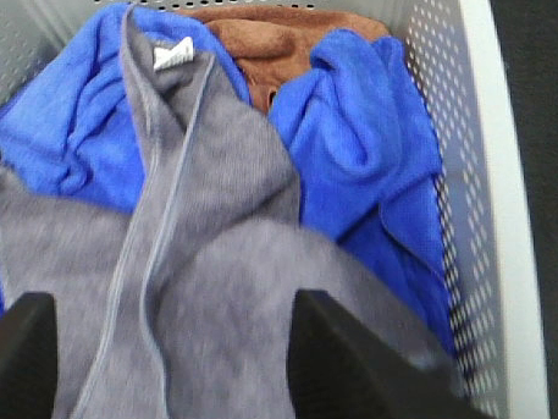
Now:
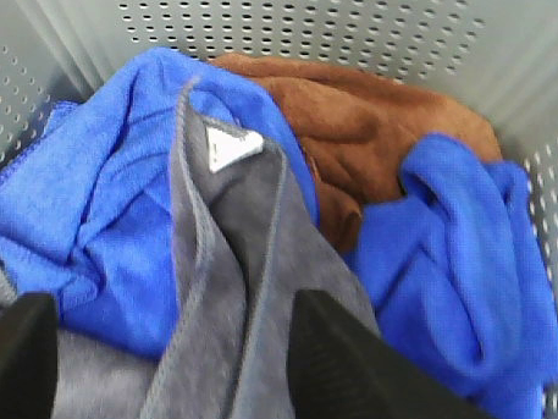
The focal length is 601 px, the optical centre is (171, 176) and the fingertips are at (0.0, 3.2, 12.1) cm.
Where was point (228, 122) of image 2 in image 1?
[170, 43]
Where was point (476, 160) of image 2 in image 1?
[362, 39]
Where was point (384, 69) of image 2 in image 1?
out of view
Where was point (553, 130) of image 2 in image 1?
[412, 2]
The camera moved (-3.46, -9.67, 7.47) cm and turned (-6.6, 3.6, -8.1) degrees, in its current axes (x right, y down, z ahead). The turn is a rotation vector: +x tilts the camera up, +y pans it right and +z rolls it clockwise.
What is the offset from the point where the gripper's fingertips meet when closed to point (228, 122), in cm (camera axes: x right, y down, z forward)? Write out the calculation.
Same point in image 1: (170, 43)
Lens distortion: small
With the camera's turn undone = (170, 43) rotated by (6.6, -3.6, 8.1) degrees = (156, -33)
Shift in y = -33 − 122 = -155 px
Pixels from centre = -33 − 176 = -209 px
Depth = (focal length × move down − pixels from centre × move ahead) / shift = (601 × (-9.67) − (-209) × 7.47) / (-155) = (-5811.67 − (-1561.23)) / (-155) = -4250.44 / (-155) = 27.4 cm
Right of the camera = (x − centre x) × depth / focal length = (228 − 171) × 27.4 / 601 = 2.6 cm
Down from the camera = (y − centre y) × depth / focal length = (122 − 176) × 27.4 / 601 = -2.5 cm
Offset = (right, down, depth) − fingertips = (2.6, -2.5, 27.4) − (0.0, 3.2, 12.1) = (2.6, -5.7, 15.3) cm
Between the fingers? no
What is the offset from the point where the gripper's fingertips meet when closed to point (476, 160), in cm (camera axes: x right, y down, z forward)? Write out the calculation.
Same point in image 1: (362, 39)
Lens distortion: small
With the camera's turn undone = (362, 39) rotated by (6.6, -3.6, 8.1) degrees = (349, -6)
Shift in y = -6 − 160 = -166 px
Pixels from centre = -6 − 176 = -182 px
Depth = (focal length × move down − pixels from centre × move ahead) / shift = (601 × (-9.67) − (-182) × 7.47) / (-166) = (-5811.67 − (-1359.54)) / (-166) = -4452.13 / (-166) = 26.8 cm
Right of the camera = (x − centre x) × depth / focal length = (476 − 171) × 26.8 / 601 = 13.6 cm
Down from the camera = (y − centre y) × depth / focal length = (160 − 176) × 26.8 / 601 = -0.7 cm
Offset = (right, down, depth) − fingertips = (13.6, -0.7, 26.8) − (0.0, 3.2, 12.1) = (13.6, -3.9, 14.7) cm
Between the fingers? no
